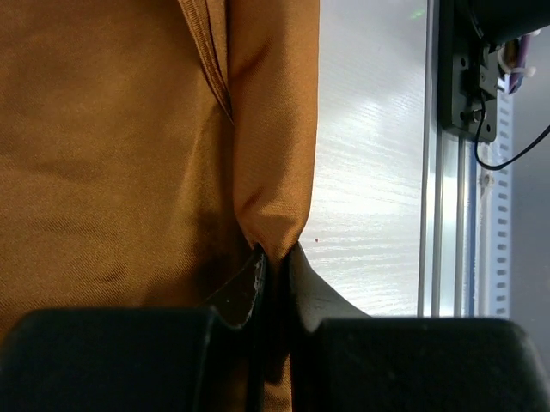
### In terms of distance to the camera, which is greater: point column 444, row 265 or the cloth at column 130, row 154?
Point column 444, row 265.

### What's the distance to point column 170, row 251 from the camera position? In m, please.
0.130 m.

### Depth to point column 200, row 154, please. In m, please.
0.138 m.

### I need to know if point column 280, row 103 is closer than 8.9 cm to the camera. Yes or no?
No.

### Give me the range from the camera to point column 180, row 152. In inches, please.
5.2 in.

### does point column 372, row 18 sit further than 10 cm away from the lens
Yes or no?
Yes.

